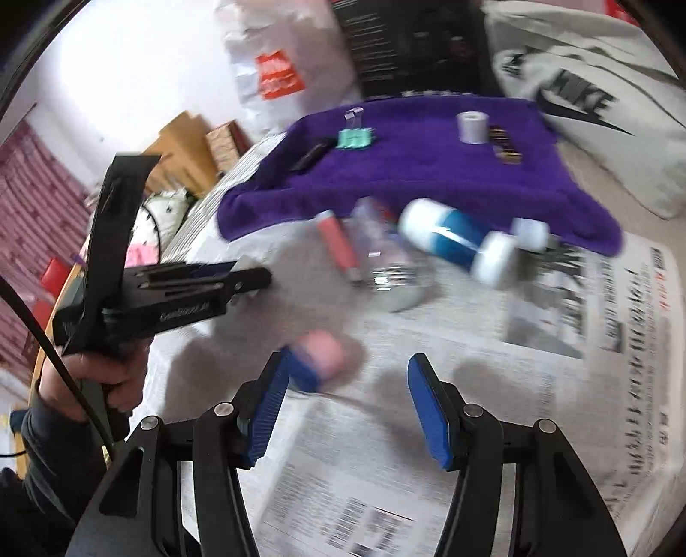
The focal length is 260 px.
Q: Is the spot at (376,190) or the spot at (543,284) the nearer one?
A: the spot at (543,284)
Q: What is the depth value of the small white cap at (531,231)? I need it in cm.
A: ~14.6 centimeters
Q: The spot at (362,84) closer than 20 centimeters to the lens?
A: nope
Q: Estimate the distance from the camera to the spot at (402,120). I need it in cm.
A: ~30.0 centimeters
